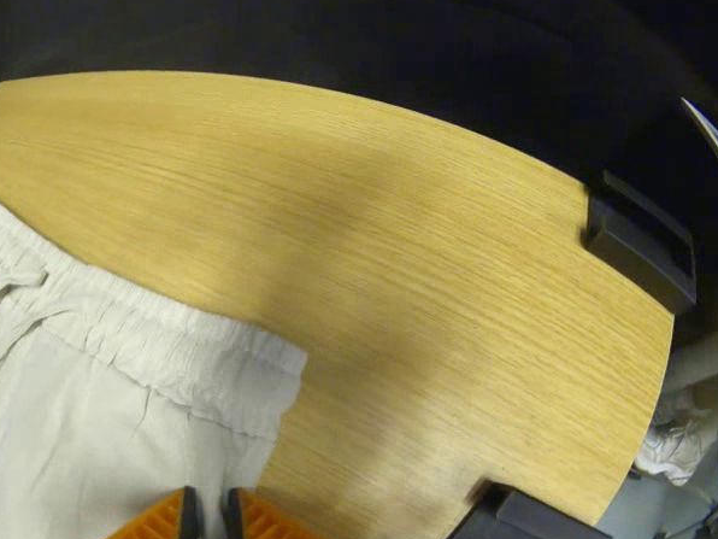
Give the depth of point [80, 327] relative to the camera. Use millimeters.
139 millimeters
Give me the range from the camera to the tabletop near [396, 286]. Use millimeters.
170 millimeters
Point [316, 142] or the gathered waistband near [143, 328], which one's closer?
the gathered waistband near [143, 328]
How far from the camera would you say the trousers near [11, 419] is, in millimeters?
110 millimeters
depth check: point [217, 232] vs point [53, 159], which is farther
point [53, 159]
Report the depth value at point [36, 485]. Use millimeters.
97 millimeters
